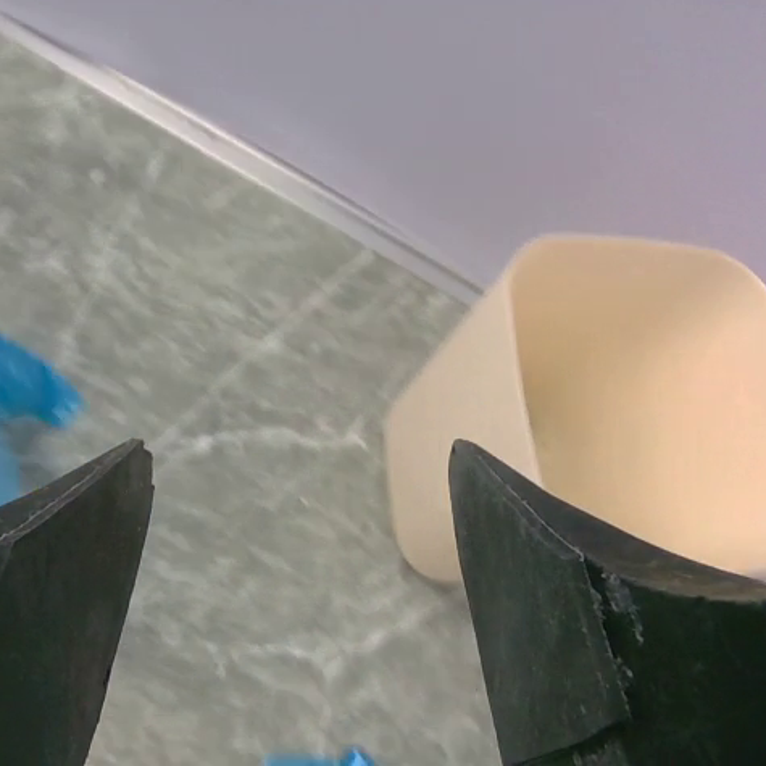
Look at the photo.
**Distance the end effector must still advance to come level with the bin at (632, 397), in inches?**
Around 9 in

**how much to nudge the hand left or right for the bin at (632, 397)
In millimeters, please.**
254 mm right

